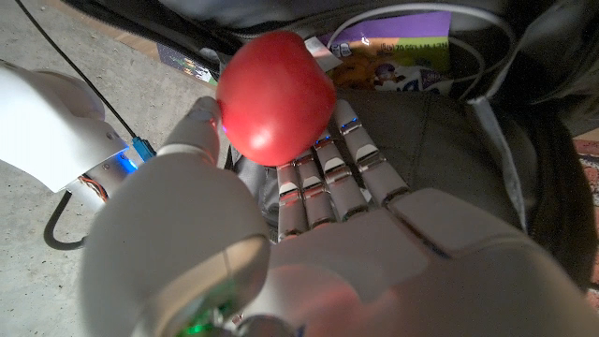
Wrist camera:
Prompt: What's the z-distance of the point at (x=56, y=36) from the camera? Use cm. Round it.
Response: Roughly 54 centimetres.

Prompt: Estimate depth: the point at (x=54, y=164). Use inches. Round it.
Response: About 7 inches.

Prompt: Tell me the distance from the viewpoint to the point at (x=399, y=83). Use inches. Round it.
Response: Close to 9 inches.

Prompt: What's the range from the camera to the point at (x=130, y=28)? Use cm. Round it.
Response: The depth is 19 centimetres.

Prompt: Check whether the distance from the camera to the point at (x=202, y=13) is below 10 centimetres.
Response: no

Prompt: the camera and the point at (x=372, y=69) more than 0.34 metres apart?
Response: no

